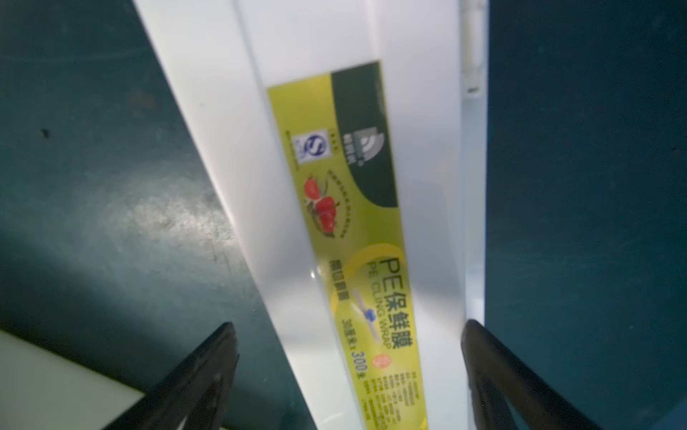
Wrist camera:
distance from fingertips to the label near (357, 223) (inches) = 1.9
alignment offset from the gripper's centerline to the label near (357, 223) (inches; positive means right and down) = (0.2, -1.9)
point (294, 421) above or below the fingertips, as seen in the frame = below
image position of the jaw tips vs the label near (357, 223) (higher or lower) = lower
